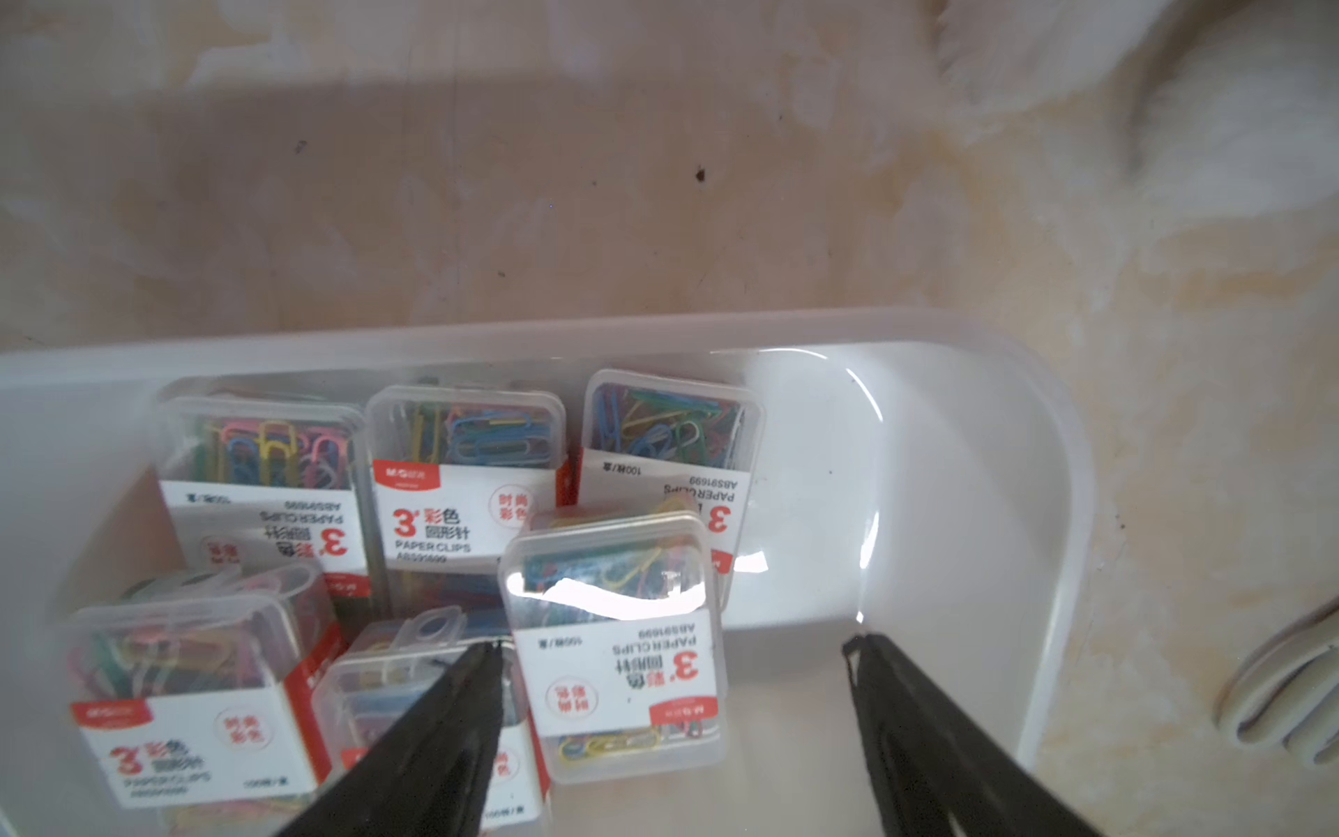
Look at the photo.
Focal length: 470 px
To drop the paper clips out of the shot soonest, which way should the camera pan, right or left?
right

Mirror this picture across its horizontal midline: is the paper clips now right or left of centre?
left

